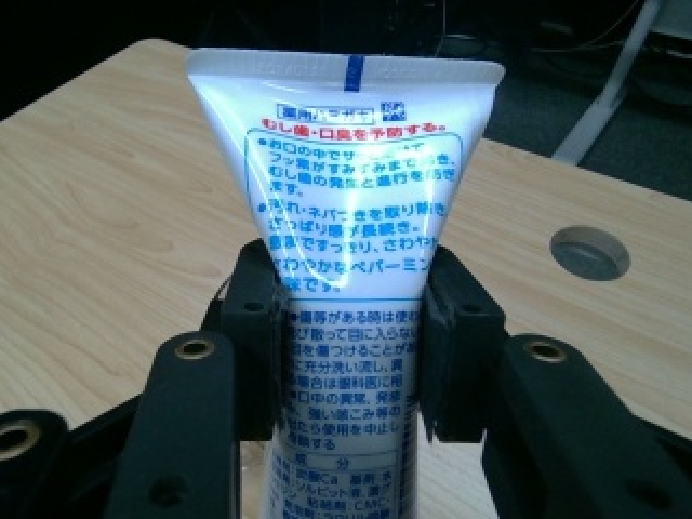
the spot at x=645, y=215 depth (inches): 14.0
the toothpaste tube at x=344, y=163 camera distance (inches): 3.3
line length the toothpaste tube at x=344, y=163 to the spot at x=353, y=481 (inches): 2.3
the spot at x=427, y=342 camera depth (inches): 3.4
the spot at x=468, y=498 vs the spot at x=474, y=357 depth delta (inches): 6.3
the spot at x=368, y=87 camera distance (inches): 3.4
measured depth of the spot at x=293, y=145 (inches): 3.3
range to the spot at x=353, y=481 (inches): 3.4
